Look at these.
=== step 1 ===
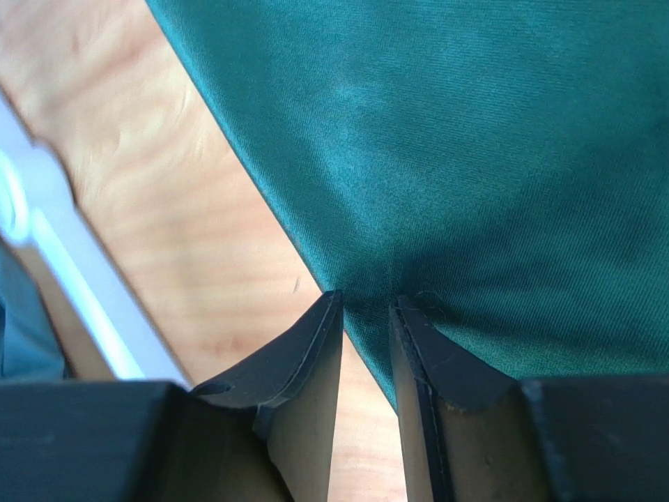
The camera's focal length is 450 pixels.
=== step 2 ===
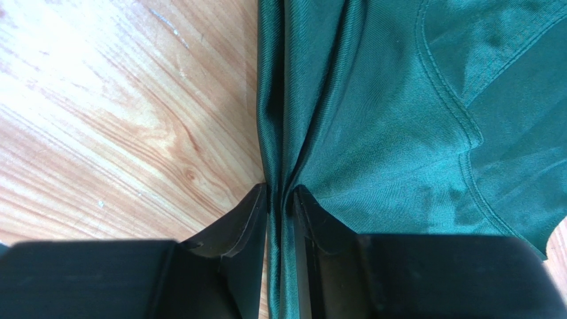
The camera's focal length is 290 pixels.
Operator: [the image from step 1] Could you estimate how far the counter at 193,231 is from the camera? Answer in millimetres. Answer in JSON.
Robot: {"result_mm": 217}
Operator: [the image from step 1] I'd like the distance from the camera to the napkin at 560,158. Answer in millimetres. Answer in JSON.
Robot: {"result_mm": 107}
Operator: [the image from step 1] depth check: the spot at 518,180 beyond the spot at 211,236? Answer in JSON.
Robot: {"result": false}
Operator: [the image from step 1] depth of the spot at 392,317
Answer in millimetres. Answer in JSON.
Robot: {"result_mm": 131}
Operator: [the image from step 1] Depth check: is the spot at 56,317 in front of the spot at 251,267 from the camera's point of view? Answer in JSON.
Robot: {"result": false}
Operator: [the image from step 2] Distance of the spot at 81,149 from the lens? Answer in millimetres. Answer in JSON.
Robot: {"result_mm": 120}
